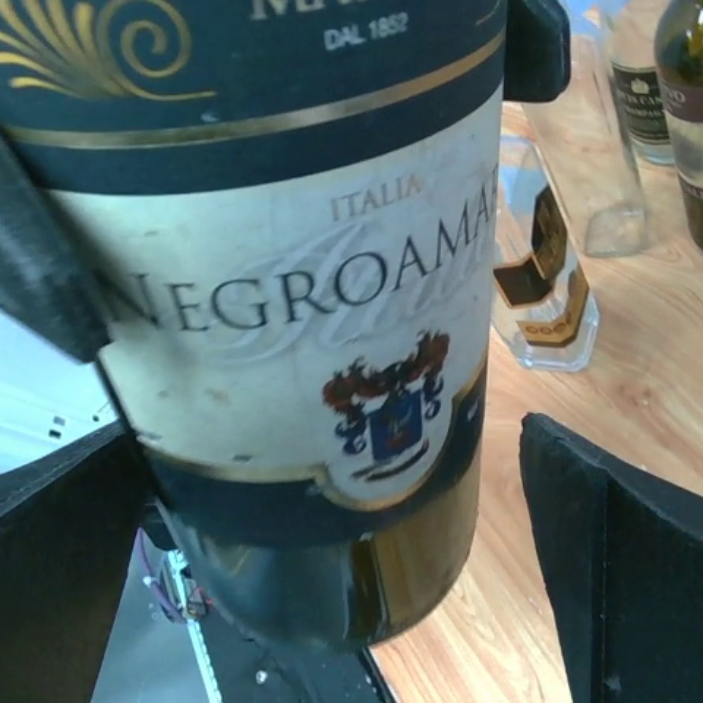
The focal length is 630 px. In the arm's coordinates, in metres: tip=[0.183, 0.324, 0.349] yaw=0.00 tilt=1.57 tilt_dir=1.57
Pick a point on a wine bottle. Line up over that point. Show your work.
Wine bottle: pixel (255, 138)
Where the gripper would land: (613, 699)
Offset right in the image ≈ 0.036 m (measured in the arm's xy plane; from this camera angle, the point appears left of the landing spot)
Offset up in the image ≈ -0.017 m (measured in the arm's xy plane; from this camera angle, the point appears above the landing spot)
Image right, in the arm's axes = (cos(yaw), sin(yaw)) = (cos(0.00), sin(0.00)) = (1.000, 0.000)
Image up, in the arm's axes = (-sin(yaw), cos(yaw)) = (0.000, 1.000)
Move = offset right × image right + offset up × image up = 0.036 × (1.000, 0.000) + (-0.017) × (0.000, 1.000) = (0.036, -0.017) m
New position = tip + move = (0.183, 0.324) + (0.036, -0.017) = (0.219, 0.307) m
Distance to move = √(0.036² + (-0.017)²) = 0.040 m
Already lined up (within 0.02 m)? 0.040 ≥ 0.02, so no
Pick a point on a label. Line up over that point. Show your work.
Label: pixel (696, 135)
Where the gripper would land: (613, 699)
Offset right in the image ≈ 0.150 m
Offset up in the image ≈ 0.278 m
Image right, in the arm's axes = (cos(yaw), sin(yaw)) = (cos(0.00), sin(0.00)) = (1.000, 0.000)
Image up, in the arm's axes = (-sin(yaw), cos(yaw)) = (0.000, 1.000)
Move = offset right × image right + offset up × image up = 0.150 × (1.000, 0.000) + 0.278 × (0.000, 1.000) = (0.150, 0.278) m
New position = tip + move = (0.183, 0.324) + (0.150, 0.278) = (0.333, 0.602) m
Distance to move = √(0.150² + 0.278²) = 0.316 m
Already lined up (within 0.02 m)? 0.316 ≥ 0.02, so no
